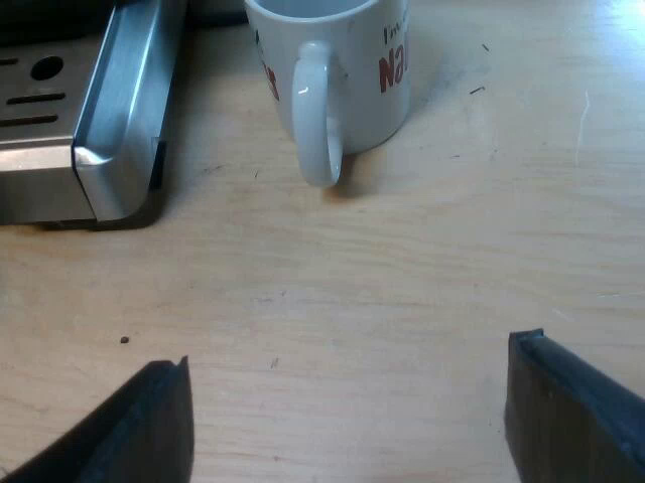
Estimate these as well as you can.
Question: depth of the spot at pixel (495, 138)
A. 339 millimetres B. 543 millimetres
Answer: A

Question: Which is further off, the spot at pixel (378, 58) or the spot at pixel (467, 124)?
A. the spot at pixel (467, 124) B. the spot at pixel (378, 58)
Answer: A

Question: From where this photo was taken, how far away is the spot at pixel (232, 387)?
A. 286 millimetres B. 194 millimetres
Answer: A

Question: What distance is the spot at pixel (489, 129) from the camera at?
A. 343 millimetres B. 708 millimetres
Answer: A

